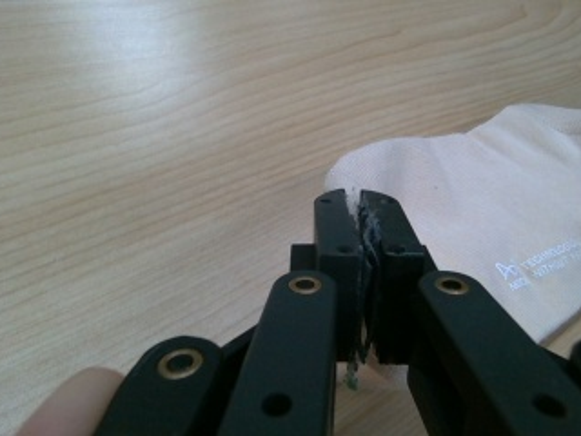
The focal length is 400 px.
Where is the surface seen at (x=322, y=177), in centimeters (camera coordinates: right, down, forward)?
(1.4, -1.8, 17.3)

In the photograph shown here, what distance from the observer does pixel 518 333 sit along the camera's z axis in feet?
0.192

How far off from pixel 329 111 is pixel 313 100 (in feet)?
0.034

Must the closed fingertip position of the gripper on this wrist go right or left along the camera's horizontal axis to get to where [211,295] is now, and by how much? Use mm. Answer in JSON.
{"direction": "left", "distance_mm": 43}

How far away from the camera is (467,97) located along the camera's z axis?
22.3 cm

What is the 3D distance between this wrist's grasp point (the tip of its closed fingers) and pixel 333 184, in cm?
2.1

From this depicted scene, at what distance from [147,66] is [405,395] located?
0.597 feet

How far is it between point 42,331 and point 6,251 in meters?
0.032

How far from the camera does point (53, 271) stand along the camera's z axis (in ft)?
0.438

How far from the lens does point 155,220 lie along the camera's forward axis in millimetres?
149

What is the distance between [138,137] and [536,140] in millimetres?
184

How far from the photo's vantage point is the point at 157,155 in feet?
0.544

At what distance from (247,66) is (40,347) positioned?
15.4cm

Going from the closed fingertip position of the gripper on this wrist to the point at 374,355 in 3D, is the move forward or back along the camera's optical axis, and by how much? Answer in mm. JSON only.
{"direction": "back", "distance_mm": 25}

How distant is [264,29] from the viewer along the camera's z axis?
226 millimetres

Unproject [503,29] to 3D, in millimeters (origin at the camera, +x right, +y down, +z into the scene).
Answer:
(155, -137, 275)

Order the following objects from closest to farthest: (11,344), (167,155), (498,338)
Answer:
(498,338) < (11,344) < (167,155)

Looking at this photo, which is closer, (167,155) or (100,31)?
(167,155)

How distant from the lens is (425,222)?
5.75 inches

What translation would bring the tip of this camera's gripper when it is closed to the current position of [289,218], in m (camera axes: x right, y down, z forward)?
(-0.017, -0.007, 0.046)

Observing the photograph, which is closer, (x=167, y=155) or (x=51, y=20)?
(x=167, y=155)

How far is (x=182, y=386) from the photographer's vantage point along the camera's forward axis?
5.6cm

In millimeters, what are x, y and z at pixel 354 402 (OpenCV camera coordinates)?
(21, 59, 124)

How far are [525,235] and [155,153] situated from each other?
0.157 metres

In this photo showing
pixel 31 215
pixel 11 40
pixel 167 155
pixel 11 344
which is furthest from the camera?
pixel 11 40

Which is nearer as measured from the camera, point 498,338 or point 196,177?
point 498,338

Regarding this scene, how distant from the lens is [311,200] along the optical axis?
0.165 metres
